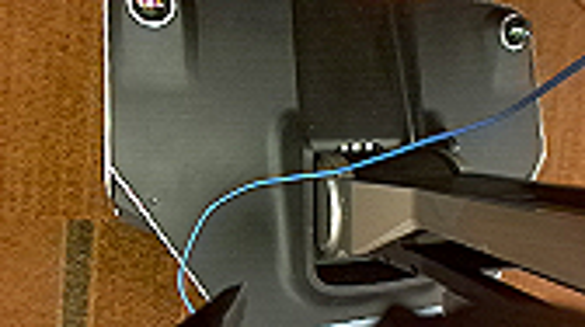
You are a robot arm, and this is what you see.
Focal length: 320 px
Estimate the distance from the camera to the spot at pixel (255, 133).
0.399 m from the camera.

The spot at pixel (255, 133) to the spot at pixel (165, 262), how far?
That's roughly 0.425 m.

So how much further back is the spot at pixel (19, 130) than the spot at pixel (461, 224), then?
About 0.379 m.

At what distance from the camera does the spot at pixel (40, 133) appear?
Looks like 0.599 m.

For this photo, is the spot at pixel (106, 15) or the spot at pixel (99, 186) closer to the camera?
The spot at pixel (106, 15), I think.

